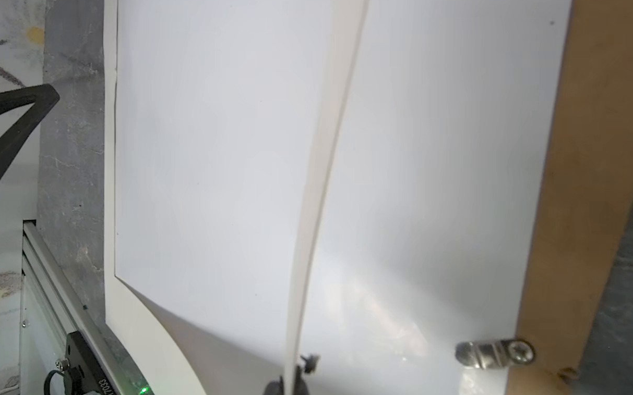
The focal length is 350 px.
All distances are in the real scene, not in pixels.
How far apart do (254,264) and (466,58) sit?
122 mm

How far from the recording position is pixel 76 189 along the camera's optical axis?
13.46 inches

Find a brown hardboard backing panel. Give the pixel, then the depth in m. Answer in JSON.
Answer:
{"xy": [617, 118], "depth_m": 0.098}

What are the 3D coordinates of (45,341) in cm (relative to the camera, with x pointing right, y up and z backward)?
(-34.2, -17.0, -41.4)

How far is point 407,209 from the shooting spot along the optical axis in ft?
0.426

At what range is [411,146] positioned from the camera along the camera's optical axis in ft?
0.419

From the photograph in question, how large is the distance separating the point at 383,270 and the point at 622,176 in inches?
2.84

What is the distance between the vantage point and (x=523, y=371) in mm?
113

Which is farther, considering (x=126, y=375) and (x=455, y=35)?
(x=126, y=375)

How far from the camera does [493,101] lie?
0.370 ft

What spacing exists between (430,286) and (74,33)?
38.6 centimetres

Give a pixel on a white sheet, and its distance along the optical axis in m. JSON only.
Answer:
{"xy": [448, 172], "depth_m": 0.121}

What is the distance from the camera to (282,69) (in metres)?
0.159

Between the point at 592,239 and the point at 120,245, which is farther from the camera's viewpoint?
the point at 120,245

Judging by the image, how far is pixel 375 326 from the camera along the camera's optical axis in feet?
0.458

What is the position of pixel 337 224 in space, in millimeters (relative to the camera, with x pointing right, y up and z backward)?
(8, -10, -147)

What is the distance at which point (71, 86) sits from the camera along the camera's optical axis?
339 mm

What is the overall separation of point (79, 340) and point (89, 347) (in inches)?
0.66

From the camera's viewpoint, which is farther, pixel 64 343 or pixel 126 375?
pixel 64 343

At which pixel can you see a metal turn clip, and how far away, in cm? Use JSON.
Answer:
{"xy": [491, 353], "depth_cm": 11.7}
